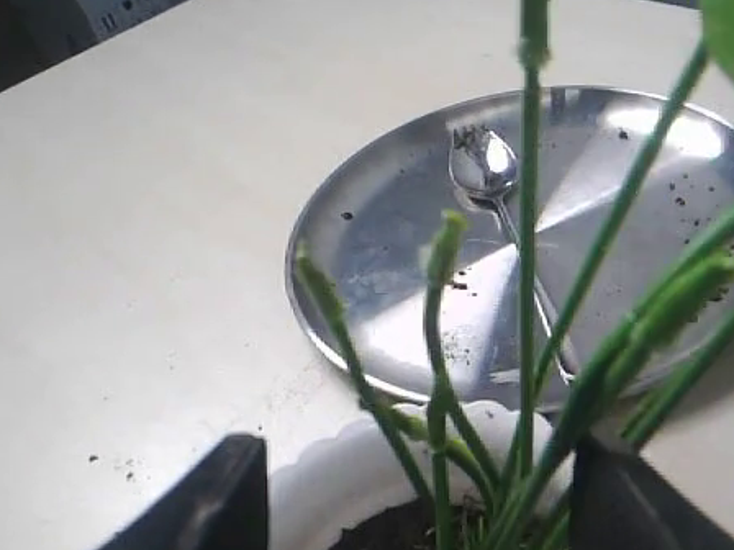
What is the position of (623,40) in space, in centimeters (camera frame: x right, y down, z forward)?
(18.0, -16.5, 55.9)

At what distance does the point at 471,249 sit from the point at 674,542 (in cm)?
34.7

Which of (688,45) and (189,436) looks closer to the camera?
(189,436)

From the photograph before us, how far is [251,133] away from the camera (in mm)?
587

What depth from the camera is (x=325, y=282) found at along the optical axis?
415 mm

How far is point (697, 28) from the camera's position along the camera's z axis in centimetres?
54.7

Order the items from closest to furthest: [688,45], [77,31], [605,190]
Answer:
[605,190]
[688,45]
[77,31]

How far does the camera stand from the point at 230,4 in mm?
791

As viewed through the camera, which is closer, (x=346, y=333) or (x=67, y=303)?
(x=346, y=333)

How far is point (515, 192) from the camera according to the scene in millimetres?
454

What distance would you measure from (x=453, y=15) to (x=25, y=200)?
1.158 ft

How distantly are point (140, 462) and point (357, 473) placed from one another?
16.3 cm

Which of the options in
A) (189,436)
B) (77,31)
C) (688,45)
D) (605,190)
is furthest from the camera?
(77,31)

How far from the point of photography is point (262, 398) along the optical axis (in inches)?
15.20

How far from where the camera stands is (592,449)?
10.7 centimetres

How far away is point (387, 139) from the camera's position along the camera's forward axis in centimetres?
50.1

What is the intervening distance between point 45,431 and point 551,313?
0.25 m

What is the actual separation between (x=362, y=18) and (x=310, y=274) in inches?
13.83

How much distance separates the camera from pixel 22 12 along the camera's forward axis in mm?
1620

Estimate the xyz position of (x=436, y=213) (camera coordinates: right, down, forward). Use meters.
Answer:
(0.040, -0.035, 0.457)

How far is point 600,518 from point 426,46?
56.5cm

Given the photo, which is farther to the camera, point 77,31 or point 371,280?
point 77,31

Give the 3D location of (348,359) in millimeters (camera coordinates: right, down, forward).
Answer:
(-9, 39, 373)
